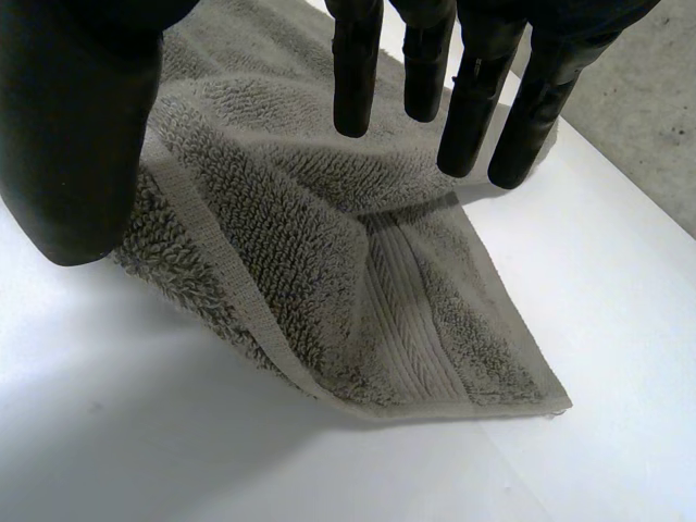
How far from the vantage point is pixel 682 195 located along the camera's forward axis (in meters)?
0.55

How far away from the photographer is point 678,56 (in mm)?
518

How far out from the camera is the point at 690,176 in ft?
1.77

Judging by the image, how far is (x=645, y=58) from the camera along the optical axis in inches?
21.21

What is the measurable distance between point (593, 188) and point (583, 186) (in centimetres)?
1.8

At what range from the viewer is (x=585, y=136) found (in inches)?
23.88

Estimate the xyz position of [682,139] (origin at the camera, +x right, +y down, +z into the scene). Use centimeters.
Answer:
(42.7, -14.9, 53.5)

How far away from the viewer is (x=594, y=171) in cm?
52.5

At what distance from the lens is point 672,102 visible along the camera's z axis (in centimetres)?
53.2

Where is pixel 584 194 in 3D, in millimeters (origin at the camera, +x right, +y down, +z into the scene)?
(262, -69, 464)

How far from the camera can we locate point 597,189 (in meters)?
0.49

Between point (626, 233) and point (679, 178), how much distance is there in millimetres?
174

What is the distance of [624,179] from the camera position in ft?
1.83

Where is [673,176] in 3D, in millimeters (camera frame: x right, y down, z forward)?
(427, -105, 550)
